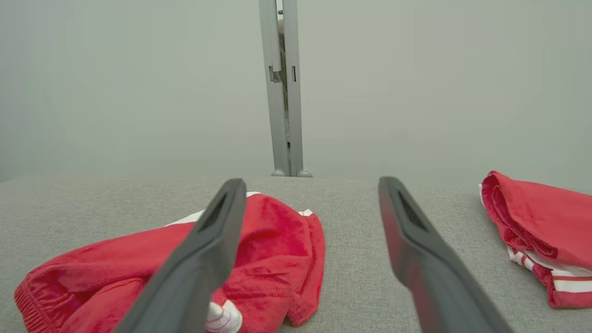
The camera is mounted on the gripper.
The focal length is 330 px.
Q1. How far off is the spot at pixel [407, 123] from the spot at pixel [304, 228]? I need it in inches. Answer in JSON.
A1. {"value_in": 20.9}

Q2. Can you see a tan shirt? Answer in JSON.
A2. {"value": false}

Q3. Point to any garment, then give the depth in inches. Answer in JSON.
A3. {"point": [111, 272], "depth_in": 10.5}

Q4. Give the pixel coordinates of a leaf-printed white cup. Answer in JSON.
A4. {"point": null}

